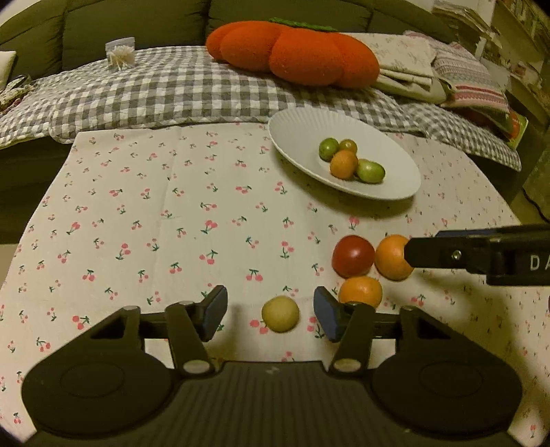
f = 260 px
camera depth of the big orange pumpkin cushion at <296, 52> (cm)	33.9
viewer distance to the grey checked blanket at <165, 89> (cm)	34.4
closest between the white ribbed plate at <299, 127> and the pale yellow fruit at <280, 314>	pale yellow fruit
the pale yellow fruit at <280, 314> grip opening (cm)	2.7
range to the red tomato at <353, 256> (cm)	20.6
